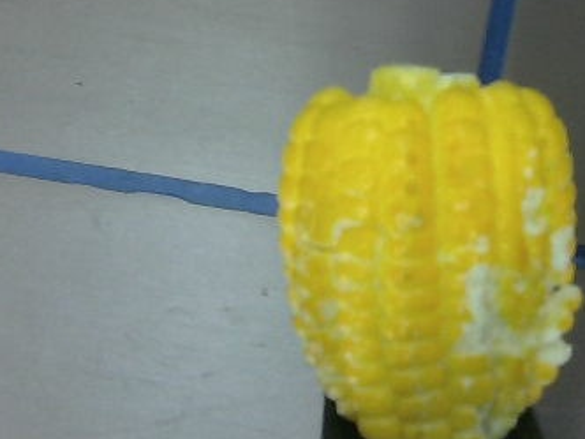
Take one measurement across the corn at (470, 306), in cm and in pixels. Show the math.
Real size ≈ 4.8 cm
Edges: (292, 318), (581, 299)
Apparent size = √((581 − 292)² + (318 − 299)²) = 290 px
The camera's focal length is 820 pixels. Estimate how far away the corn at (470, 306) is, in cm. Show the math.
Distance = focal length × real size / apparent size = 820 × 4.8 / 290 = 13.6 cm
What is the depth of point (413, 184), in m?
0.125
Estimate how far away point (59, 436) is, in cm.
37.8
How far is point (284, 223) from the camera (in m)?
0.137
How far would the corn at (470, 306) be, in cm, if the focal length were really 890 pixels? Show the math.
Distance = focal length × real size / apparent size = 890 × 4.8 / 290 = 14.7 cm
